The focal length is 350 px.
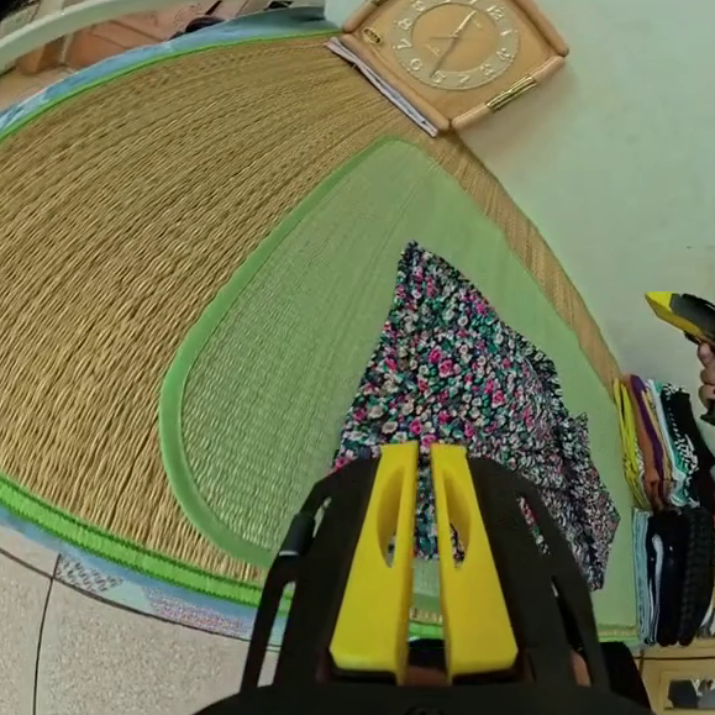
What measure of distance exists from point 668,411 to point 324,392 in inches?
41.48

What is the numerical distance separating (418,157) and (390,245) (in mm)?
268

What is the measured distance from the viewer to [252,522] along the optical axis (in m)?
0.184

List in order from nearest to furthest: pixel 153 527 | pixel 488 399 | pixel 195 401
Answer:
pixel 153 527 < pixel 195 401 < pixel 488 399

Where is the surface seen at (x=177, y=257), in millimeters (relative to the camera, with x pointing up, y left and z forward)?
(75, 126, 233)

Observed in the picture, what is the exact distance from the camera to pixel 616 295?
2.942 feet

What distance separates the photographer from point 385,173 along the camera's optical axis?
0.452 metres

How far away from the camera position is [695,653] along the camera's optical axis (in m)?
0.575

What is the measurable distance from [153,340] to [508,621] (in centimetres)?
22.4

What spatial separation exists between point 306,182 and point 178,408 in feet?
0.866

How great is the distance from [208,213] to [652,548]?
112.3cm

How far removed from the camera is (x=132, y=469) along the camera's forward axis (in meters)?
0.162

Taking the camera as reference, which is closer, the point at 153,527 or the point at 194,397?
the point at 153,527

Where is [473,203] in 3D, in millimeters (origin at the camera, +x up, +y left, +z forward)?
(297, -199, 611)

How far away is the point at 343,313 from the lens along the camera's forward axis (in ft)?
0.991

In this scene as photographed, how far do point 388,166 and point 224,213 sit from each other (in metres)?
0.283

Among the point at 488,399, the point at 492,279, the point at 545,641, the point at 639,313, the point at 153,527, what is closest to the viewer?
the point at 545,641

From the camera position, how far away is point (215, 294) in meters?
0.238

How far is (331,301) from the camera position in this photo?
29.9 centimetres

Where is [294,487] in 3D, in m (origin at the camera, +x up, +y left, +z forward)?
(-0.079, 0.042, 0.210)

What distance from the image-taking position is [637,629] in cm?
48.6

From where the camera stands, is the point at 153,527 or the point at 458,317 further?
the point at 458,317

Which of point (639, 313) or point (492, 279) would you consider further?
point (639, 313)
